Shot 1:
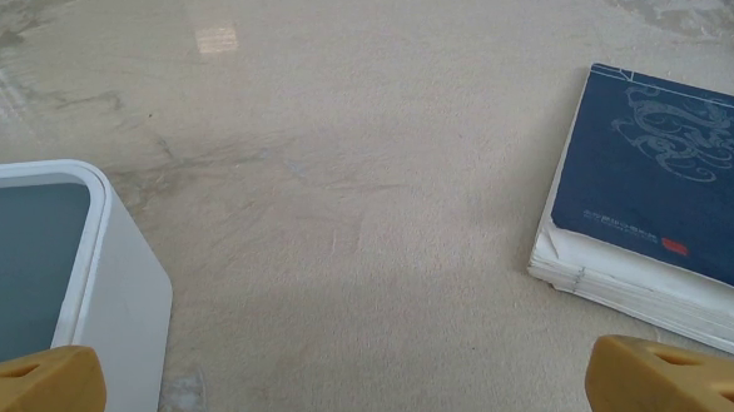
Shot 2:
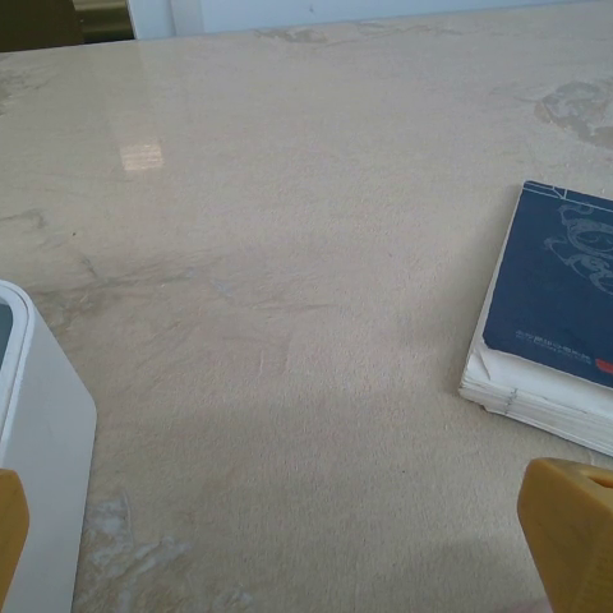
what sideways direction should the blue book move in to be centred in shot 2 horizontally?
Left.
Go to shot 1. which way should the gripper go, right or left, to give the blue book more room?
Left.
